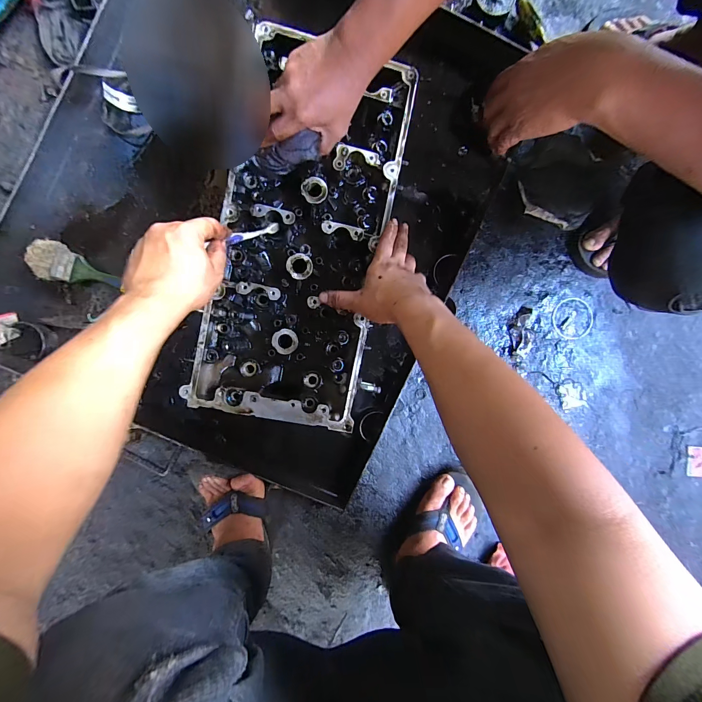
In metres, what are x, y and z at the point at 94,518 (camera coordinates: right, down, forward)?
(-0.451, 0.294, 0.562)

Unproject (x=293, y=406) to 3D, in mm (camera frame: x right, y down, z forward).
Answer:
(-82, 79, 449)

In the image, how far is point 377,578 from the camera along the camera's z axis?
0.594 metres

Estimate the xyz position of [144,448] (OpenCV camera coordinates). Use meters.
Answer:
(-0.367, 0.174, 0.568)

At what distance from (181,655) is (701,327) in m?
0.895

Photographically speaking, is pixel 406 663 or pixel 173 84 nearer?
pixel 406 663

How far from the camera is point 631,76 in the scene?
9.62 inches

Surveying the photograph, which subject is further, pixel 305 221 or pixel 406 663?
pixel 305 221

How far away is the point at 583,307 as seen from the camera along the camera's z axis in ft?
1.930

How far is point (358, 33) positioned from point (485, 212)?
0.334 metres

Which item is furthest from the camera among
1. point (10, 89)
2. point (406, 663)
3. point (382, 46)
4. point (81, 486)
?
point (10, 89)

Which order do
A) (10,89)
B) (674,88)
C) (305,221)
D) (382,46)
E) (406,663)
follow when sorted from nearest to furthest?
1. (674,88)
2. (406,663)
3. (382,46)
4. (305,221)
5. (10,89)

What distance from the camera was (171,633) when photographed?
0.752 ft

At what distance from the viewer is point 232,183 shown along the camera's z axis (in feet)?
1.381

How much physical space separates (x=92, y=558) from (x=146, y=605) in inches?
18.58

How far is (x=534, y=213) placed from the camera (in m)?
0.570

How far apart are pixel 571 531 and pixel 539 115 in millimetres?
370

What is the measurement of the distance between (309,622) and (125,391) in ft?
1.926

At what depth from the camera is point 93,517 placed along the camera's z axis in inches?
22.13

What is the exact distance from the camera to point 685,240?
0.284 m

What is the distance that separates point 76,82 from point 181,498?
0.703m

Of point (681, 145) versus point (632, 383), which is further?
point (632, 383)

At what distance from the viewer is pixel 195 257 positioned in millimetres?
321
